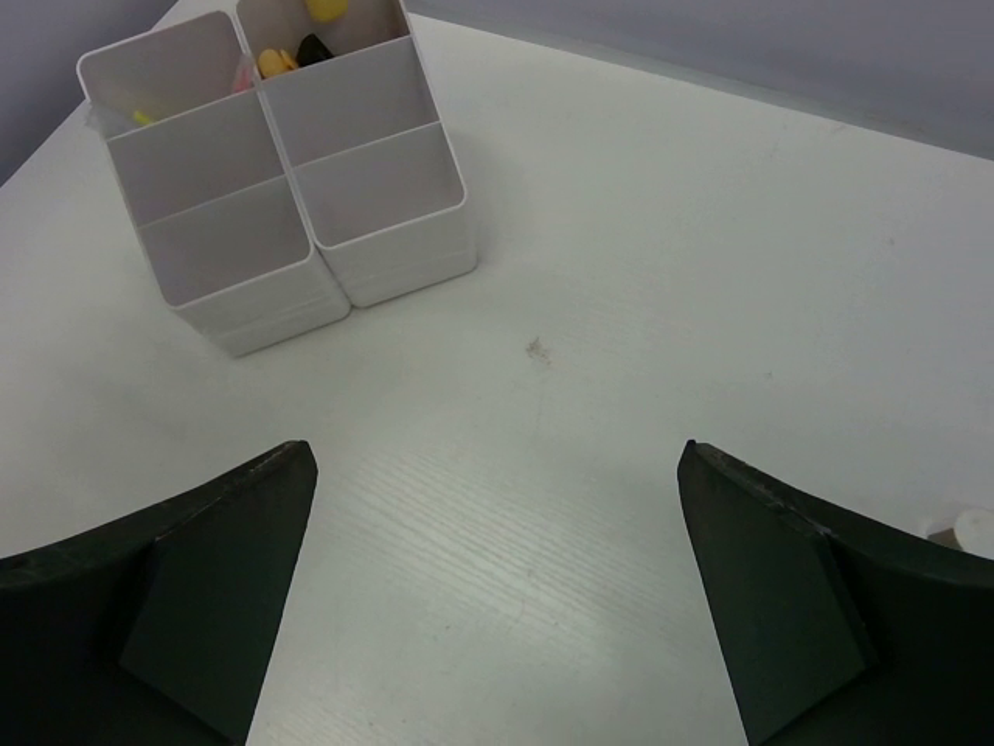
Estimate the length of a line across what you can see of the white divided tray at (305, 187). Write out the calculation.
True size ≈ 19.4 cm
Edge pixels: (131, 215), (435, 109)
Size in the image = sqrt((435 - 131)^2 + (215 - 109)^2) = 322 px
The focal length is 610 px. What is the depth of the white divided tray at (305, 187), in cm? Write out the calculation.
Depth = focal length * true size / size in the image = 610 * 19.4 / 322 = 36.8 cm
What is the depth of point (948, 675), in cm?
6.0
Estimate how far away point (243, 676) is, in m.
0.11
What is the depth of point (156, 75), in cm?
37.1
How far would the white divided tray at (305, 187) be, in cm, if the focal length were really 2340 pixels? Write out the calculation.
Depth = focal length * true size / size in the image = 2340 * 19.4 / 322 = 141.0 cm
